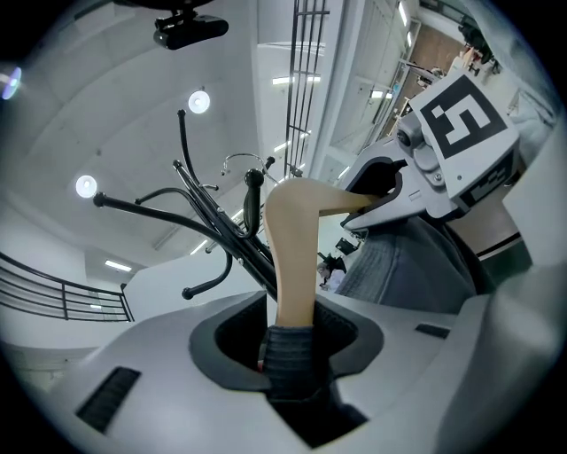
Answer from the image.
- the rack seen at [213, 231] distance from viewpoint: 0.7 ft
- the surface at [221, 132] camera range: 12.0 ft
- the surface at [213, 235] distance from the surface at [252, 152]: 18.8 ft
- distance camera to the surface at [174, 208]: 13.3 ft
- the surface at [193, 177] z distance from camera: 0.9 ft
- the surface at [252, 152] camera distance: 16.2 ft
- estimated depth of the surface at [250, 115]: 11.9 ft
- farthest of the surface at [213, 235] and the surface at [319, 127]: the surface at [319, 127]
